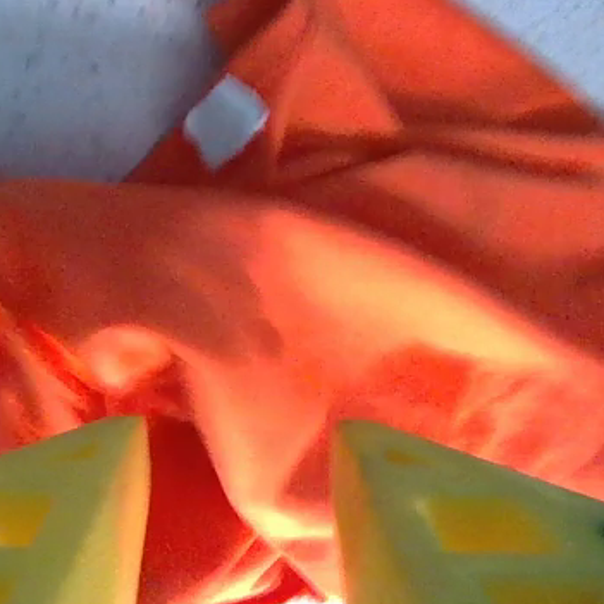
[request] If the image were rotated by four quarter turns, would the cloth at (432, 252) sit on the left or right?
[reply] Right.
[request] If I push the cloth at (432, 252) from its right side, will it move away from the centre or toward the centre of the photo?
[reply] Toward the centre.
